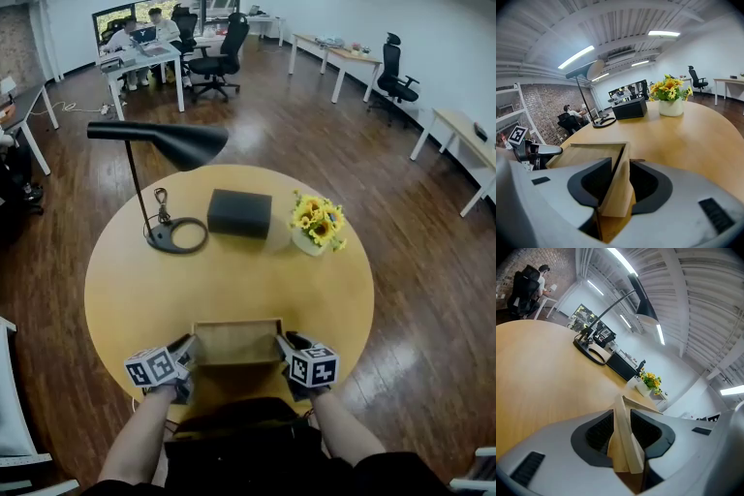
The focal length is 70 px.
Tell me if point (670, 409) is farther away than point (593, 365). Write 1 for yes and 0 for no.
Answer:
1
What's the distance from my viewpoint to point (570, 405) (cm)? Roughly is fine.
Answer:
I'd say 13 centimeters.
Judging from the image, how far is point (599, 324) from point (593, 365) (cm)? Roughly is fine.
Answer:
It's about 426 centimeters.
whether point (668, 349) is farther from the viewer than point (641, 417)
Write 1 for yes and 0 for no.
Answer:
1
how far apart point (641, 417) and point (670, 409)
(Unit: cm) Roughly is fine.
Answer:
I'd say 374 centimeters.
